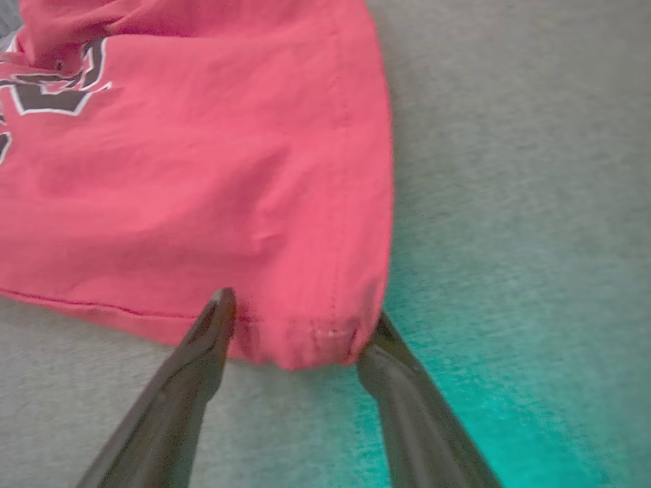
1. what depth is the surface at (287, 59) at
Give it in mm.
About 134 mm from the camera.
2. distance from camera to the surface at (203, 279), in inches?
4.3 in, roughly.
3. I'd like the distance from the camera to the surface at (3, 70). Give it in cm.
It's roughly 19.7 cm from the lens.
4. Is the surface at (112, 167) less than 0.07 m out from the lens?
no
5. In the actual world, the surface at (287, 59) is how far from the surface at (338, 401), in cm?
roughly 12.5 cm
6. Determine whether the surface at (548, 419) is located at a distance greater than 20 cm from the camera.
no
